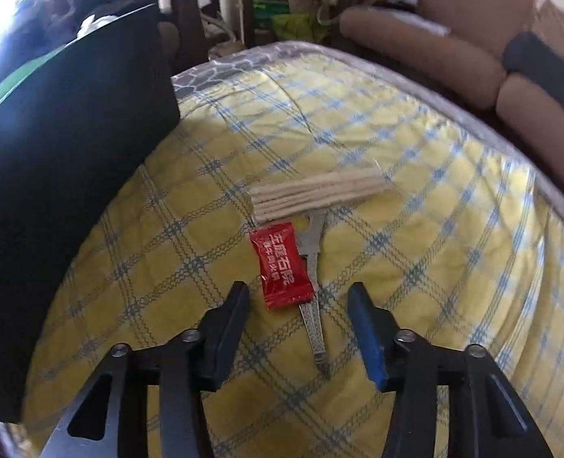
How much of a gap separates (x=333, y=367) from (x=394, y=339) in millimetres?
47

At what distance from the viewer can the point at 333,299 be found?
0.125 meters

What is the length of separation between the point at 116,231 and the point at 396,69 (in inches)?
35.36

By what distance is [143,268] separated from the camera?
0.447ft

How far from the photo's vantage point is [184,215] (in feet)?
0.512

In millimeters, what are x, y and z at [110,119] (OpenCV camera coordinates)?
(-124, -76, 136)

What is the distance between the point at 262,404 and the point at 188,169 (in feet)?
0.536

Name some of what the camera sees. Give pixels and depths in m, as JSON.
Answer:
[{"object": "yellow cloth", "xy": [441, 189], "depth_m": 0.164}, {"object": "red packet", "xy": [283, 273], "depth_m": 0.129}]

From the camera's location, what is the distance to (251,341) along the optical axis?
11.5 cm

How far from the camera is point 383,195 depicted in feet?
0.528

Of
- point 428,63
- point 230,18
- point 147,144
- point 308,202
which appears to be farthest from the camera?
point 230,18

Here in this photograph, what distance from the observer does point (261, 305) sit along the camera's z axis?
12.5cm

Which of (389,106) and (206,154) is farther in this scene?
(389,106)

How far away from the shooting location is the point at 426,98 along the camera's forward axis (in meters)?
0.245

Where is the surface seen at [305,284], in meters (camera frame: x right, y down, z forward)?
(0.012, 0.028, 0.126)

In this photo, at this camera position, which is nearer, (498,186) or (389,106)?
(498,186)

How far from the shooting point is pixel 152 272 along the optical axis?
13.5cm

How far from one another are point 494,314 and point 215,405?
170 millimetres
